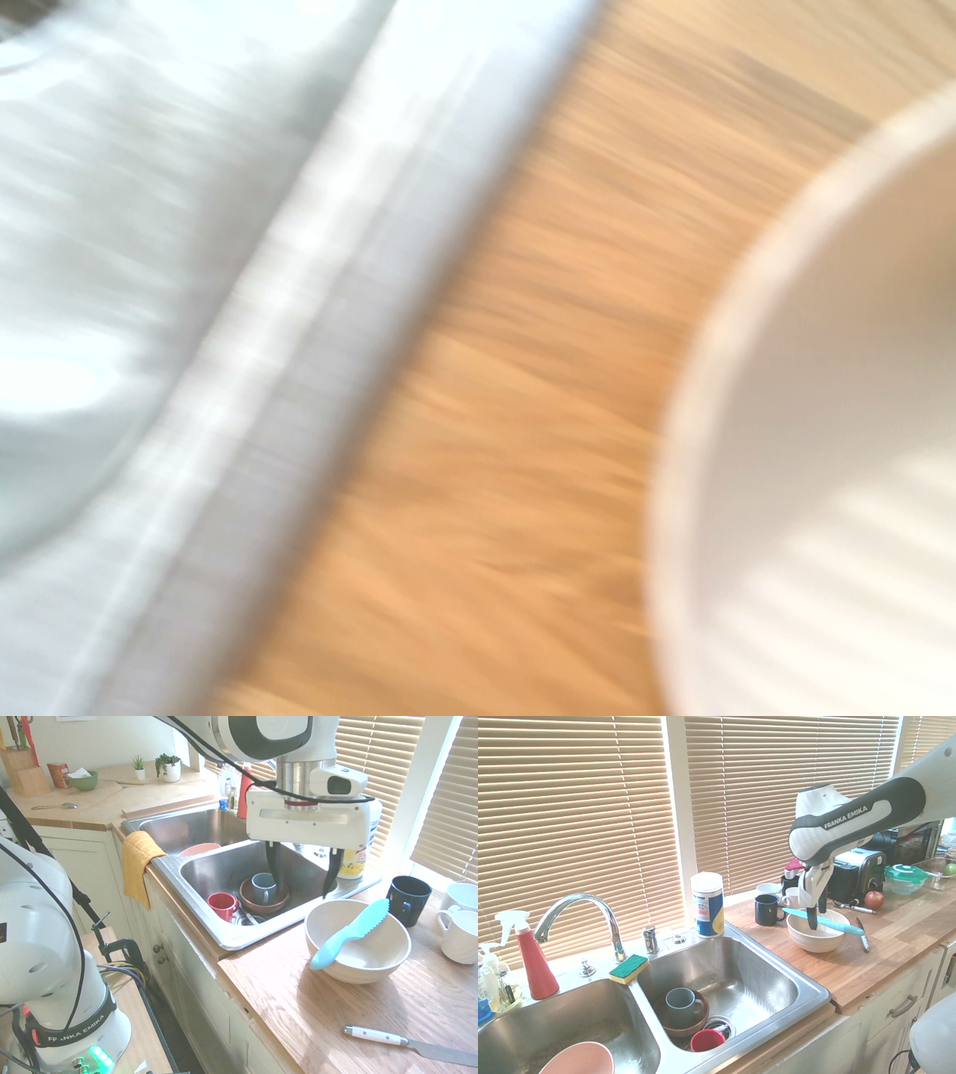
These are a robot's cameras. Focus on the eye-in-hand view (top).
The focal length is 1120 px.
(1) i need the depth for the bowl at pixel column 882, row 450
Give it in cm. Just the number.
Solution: 30.1
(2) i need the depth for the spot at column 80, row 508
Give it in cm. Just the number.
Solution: 28.6
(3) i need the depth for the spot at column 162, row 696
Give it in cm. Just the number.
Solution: 29.1
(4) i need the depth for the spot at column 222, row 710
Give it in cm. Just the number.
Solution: 29.4
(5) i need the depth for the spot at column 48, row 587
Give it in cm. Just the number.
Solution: 28.7
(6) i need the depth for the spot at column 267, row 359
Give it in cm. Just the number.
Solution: 28.4
